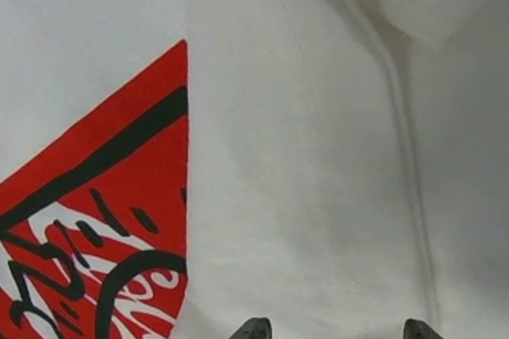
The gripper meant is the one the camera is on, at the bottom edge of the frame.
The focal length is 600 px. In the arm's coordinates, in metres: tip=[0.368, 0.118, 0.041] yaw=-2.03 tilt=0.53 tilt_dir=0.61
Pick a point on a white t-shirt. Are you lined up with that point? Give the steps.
White t-shirt: at (491, 115)
Spot straight below the gripper: (372, 284)
Error right in the picture ≈ 0.025 m
Error up in the picture ≈ 0.053 m
Picture right, in the arm's axes = (cos(yaw), sin(yaw)) = (cos(-2.03), sin(-2.03)) = (-0.443, -0.896)
Picture up, in the arm's axes = (-sin(yaw), cos(yaw)) = (0.896, -0.443)
Move = error right × picture right + error up × picture up = 0.025 × (-0.443, -0.896) + 0.053 × (0.896, -0.443) = (0.036, -0.046) m
Goal = tip + move = (0.368, 0.118) + (0.036, -0.046) = (0.404, 0.072) m
Length of the move = √(0.036² + (-0.046)²) = 0.058 m
Lined up (within 0.02 m)? 0.058 ≥ 0.02, so no
